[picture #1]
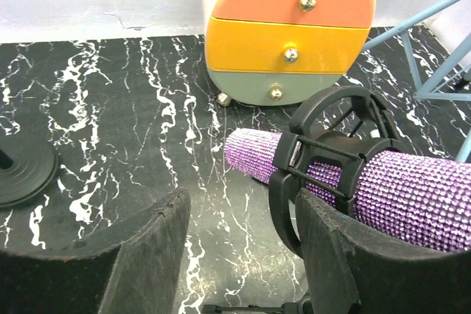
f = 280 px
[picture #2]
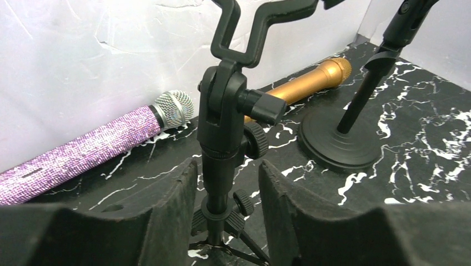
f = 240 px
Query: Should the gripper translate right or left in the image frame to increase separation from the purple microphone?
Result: right
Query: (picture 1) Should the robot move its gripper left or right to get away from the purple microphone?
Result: left
